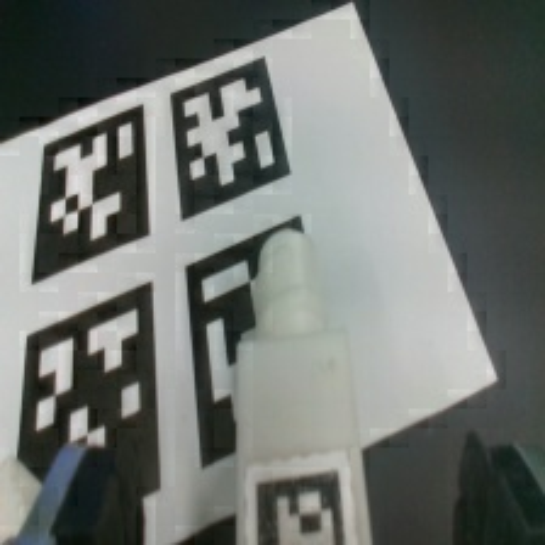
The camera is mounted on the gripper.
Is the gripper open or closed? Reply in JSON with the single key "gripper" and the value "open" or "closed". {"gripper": "open"}
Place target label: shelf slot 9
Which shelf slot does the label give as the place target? The label gives shelf slot 9.
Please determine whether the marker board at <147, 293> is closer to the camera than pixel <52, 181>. Yes.
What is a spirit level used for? A spirit level is used to check whether a surface is perfectly horizontal or vertical.
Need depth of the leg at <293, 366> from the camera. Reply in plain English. The leg at <293, 366> lies at roughly 10.1 centimetres from the camera.
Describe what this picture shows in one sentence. A white plastic piece with a rounded end and a black-and-white tag stands out in front of a white sheet printed with square black markers, on a dark surface.
